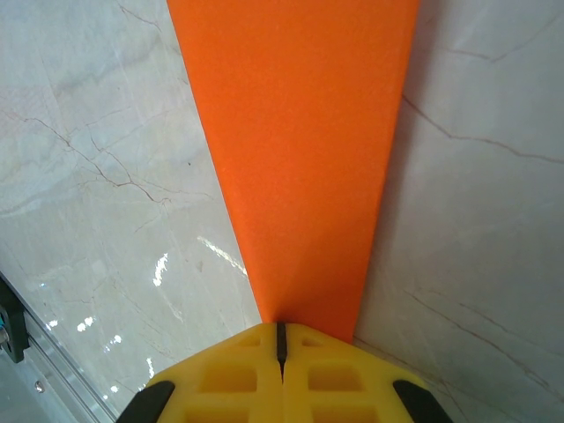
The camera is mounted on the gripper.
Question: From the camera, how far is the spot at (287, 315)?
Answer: About 0.09 meters.

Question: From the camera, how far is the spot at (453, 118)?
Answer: About 0.06 meters.

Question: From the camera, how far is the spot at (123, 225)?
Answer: About 0.13 meters.

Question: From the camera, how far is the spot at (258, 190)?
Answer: About 0.08 meters.

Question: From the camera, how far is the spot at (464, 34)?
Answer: About 0.05 meters.

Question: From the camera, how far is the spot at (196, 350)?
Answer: About 0.13 meters.

